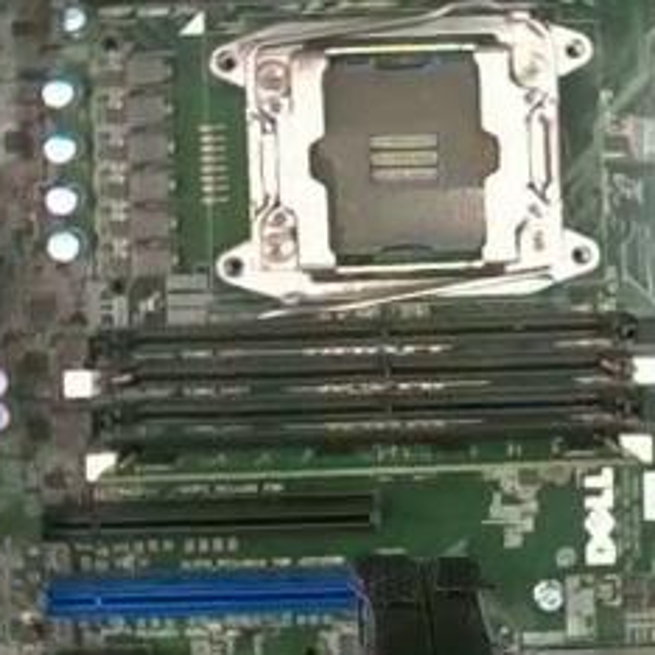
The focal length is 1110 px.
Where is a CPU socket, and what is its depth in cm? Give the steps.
Position in the image: (404, 141)
Edge pixels: (248, 165), (559, 152)
Size in the image = sqrt((559 - 248)^2 + (165 - 152)^2) = 311 px
Physical size: about 8.4 cm
Depth = focal length * physical size / size in the image = 1110 * 8.4 / 311 = 30.0 cm
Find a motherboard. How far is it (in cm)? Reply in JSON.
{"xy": [303, 169], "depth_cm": 29.4}
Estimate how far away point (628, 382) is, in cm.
29.6
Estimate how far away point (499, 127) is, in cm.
29.6
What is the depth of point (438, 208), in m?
0.298
